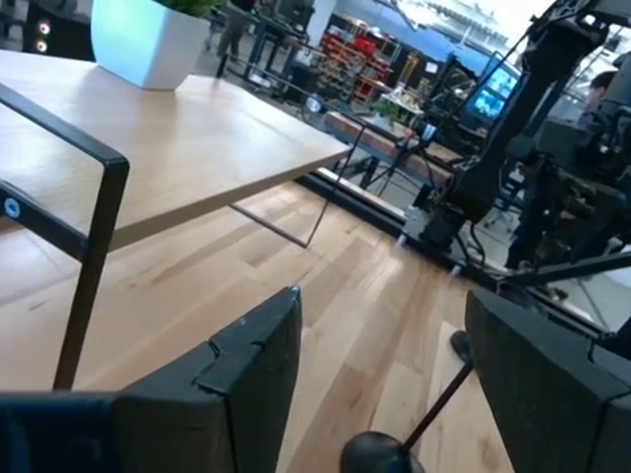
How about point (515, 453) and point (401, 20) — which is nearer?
point (515, 453)

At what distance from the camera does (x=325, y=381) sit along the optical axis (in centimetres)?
36.9

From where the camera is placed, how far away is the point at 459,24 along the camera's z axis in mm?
3359

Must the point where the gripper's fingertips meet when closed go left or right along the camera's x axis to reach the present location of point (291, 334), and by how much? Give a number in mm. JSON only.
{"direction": "left", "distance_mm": 23}

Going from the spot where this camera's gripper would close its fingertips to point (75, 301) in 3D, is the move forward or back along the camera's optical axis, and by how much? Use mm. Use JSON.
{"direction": "forward", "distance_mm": 71}

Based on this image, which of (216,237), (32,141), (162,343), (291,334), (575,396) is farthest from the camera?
(216,237)

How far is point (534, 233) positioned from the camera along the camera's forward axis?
0.513 metres

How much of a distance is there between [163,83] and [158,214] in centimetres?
22.9

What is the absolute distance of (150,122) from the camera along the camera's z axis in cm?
30.8

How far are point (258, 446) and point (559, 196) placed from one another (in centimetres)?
48.8

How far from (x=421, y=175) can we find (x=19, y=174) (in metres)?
1.617

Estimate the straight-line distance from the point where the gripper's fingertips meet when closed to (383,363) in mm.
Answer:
336

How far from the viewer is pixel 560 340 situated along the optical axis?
0.072m

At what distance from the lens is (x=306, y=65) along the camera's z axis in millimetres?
3784

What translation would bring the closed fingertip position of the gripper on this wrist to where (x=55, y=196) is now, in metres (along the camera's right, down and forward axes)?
(-0.126, -0.037, 0.076)

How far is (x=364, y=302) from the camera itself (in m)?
0.515

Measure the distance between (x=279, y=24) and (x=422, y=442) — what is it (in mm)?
3957

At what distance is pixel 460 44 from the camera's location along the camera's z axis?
3385 millimetres

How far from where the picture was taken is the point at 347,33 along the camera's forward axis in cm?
361.7

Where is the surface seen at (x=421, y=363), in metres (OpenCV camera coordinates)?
(0.114, 0.136, 0.448)

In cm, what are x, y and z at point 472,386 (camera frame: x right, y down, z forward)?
(16.9, 16.2, 44.4)

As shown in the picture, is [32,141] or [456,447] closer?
[32,141]

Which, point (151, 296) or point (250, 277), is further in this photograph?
point (250, 277)

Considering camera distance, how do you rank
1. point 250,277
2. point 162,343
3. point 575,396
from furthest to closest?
point 250,277 > point 162,343 > point 575,396

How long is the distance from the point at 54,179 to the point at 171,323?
19.1 centimetres

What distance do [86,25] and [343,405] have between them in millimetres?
3699

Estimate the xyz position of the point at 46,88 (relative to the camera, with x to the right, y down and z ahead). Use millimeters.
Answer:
(-169, -94, 281)
